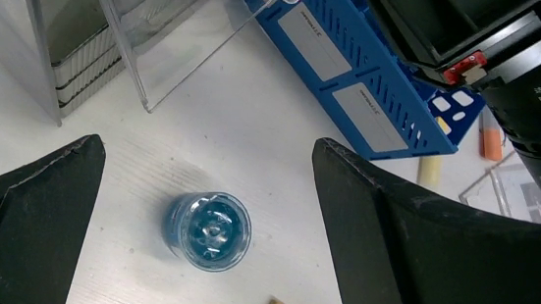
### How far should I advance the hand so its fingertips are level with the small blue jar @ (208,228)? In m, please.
0.035m.

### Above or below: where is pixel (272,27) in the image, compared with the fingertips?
Above.

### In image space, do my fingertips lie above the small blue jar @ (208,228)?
Yes.

